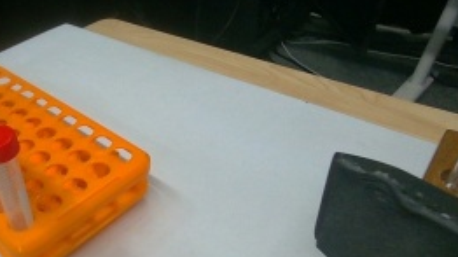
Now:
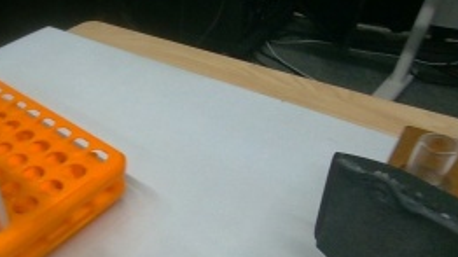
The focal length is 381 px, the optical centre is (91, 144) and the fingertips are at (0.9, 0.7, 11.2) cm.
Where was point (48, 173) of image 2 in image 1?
[70, 172]
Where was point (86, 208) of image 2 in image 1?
[109, 208]
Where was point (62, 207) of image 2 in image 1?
[85, 206]
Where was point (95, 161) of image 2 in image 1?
[118, 161]
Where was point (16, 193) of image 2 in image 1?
[39, 191]
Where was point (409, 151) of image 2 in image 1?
[452, 157]
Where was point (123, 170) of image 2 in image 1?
[147, 170]
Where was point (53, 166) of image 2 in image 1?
[76, 165]
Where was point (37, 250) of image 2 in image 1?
[60, 250]
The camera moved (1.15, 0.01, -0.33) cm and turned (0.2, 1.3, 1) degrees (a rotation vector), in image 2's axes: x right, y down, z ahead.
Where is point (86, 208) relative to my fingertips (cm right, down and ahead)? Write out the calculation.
In image 1: (109, 208)
Lens distortion: small
With the camera's turn undone = (109, 208) rotated by (-0.2, -1.3, -1) degrees = (101, 209)
Disparity in x = 101 - 86 = 15 px
Pixels from centre = 101 - 91 = 10 px
Depth = (focal length * move right - pixels from centre * move ahead) / disparity = (381 * 1.15 - 10 * (-0.33)) / 15 = (438.15 - (-3.3)) / 15 = 441.45 / 15 = 29.4 cm
Right of the camera = (x - centre x) * depth / focal length = (86 - 91) * 29.4 / 381 = -0.4 cm
Down from the camera = (y - centre y) * depth / focal length = (208 - 144) * 29.4 / 381 = 4.9 cm
From the fingertips = (right, down, depth) - fingertips = (-0.4, 4.9, 29.4) - (0.9, 0.7, 11.2) = (-1.3, 4.2, 18.2) cm
Between the fingers? no
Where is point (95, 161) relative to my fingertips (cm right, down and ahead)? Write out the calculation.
In image 1: (118, 161)
Lens distortion: small
With the camera's turn undone = (118, 161) rotated by (-0.2, -1.3, -1) degrees = (110, 162)
Disparity in x = 110 - 95 = 15 px
Pixels from centre = 110 - 91 = 19 px
Depth = (focal length * move right - pixels from centre * move ahead) / disparity = (381 * 1.15 - 19 * (-0.33)) / 15 = (438.15 - (-6.27)) / 15 = 444.42 / 15 = 29.6 cm
Right of the camera = (x - centre x) * depth / focal length = (95 - 91) * 29.6 / 381 = 0.3 cm
Down from the camera = (y - centre y) * depth / focal length = (161 - 144) * 29.6 / 381 = 1.3 cm
From the fingertips = (right, down, depth) - fingertips = (0.3, 1.3, 29.6) - (0.9, 0.7, 11.2) = (-0.6, 0.6, 18.4) cm
Between the fingers? no
